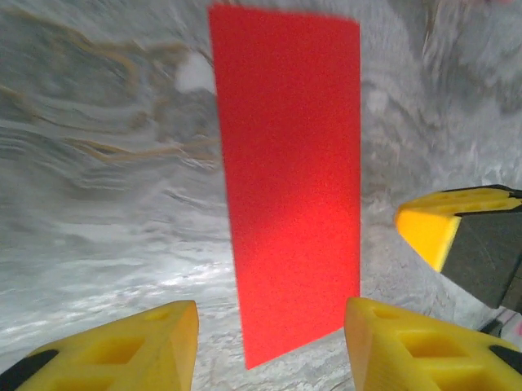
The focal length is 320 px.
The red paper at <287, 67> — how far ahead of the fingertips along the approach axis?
0.116 m
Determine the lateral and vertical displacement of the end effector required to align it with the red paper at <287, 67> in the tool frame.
right: 0.009 m, then up: 0.060 m
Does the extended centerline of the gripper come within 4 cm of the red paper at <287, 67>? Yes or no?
no
